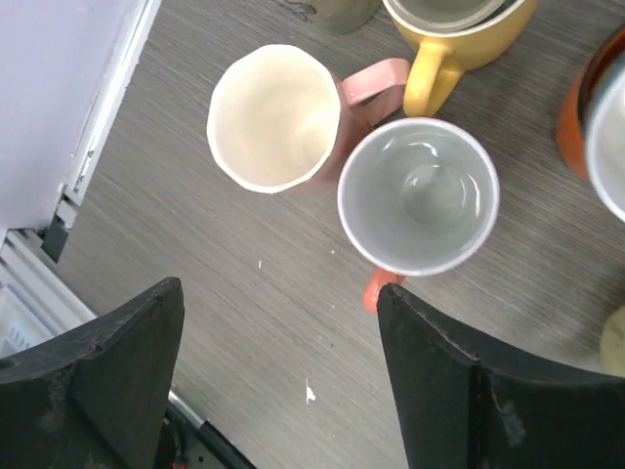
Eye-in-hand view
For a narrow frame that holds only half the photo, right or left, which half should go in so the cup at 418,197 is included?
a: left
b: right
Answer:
b
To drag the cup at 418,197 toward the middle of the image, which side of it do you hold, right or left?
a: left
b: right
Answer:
a
